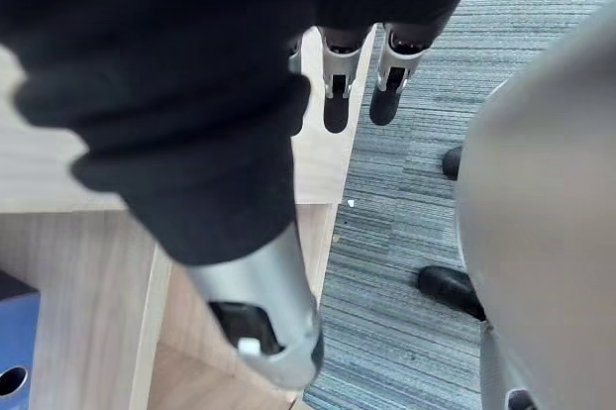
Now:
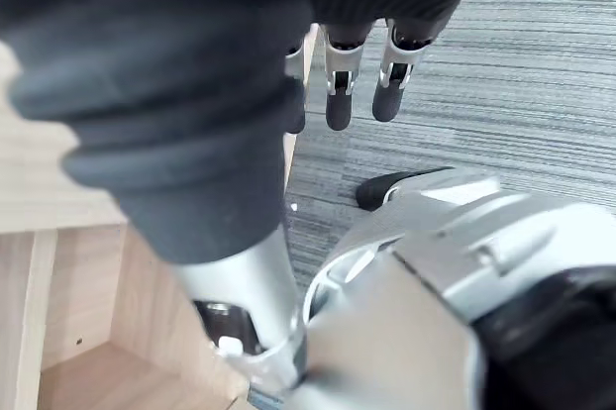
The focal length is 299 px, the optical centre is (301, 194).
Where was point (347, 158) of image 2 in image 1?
[409, 151]
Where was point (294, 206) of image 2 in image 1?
[351, 202]
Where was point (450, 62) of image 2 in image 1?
[522, 49]
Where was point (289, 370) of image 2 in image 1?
on the gripper
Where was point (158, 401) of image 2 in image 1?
[219, 402]
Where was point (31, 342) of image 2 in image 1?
[147, 329]
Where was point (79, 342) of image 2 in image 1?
hidden
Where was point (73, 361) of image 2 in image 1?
hidden
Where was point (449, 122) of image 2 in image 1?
hidden
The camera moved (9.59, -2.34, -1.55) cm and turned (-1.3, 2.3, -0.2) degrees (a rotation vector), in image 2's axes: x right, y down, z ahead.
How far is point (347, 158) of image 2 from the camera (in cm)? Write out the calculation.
In image 1: (409, 151)
Lens distortion: small
Without the rotation = (409, 151) rotated by (1.3, -2.3, 0.2) degrees = (396, 145)
Parallax in x = 396 − 347 = 49 px
Pixels from centre = 396 − 301 = 95 px
Depth = (focal length × move right − pixels from centre × move ahead) / parallax = (299 × 9.59 − 95 × (-1.55)) / 49 = (2867.41 − (-147.25)) / 49 = 3014.66 / 49 = 61.5 cm
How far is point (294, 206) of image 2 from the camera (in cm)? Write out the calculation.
In image 1: (351, 202)
Lens distortion: small
Without the rotation = (351, 202) rotated by (1.3, -2.3, 0.2) degrees = (339, 195)
Parallax in x = 339 − 294 = 45 px
Pixels from centre = 339 − 301 = 38 px
Depth = (focal length × move right − pixels from centre × move ahead) / parallax = (299 × 9.59 − 38 × (-1.55)) / 45 = (2867.41 − (-58.9)) / 45 = 2926.31 / 45 = 65.0 cm
